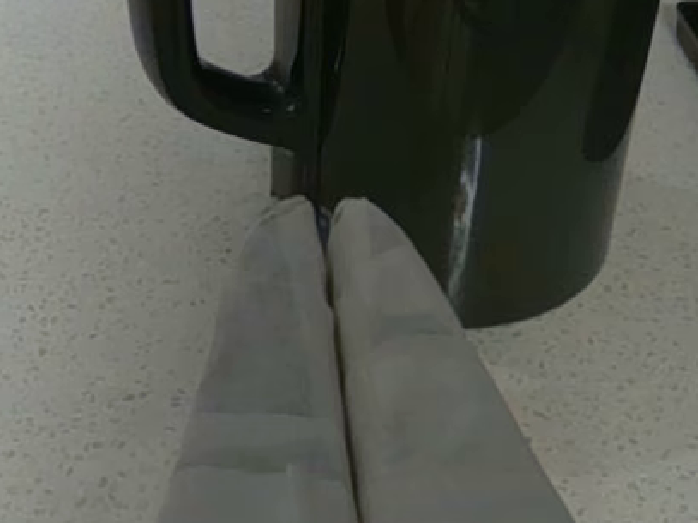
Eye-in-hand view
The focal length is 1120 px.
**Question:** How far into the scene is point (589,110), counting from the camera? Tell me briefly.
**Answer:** Approximately 38.7 centimetres.

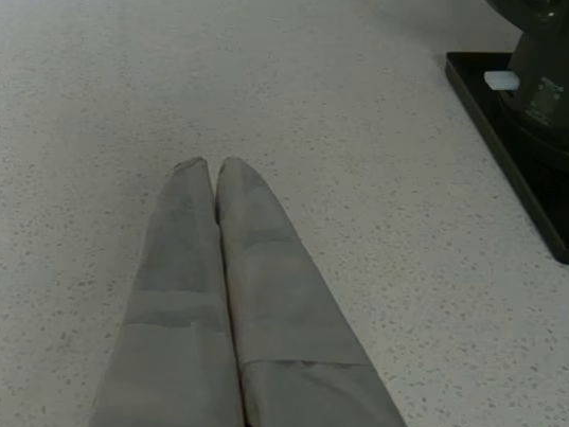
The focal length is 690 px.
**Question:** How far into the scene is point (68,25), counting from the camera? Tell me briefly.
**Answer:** Approximately 64.4 centimetres.

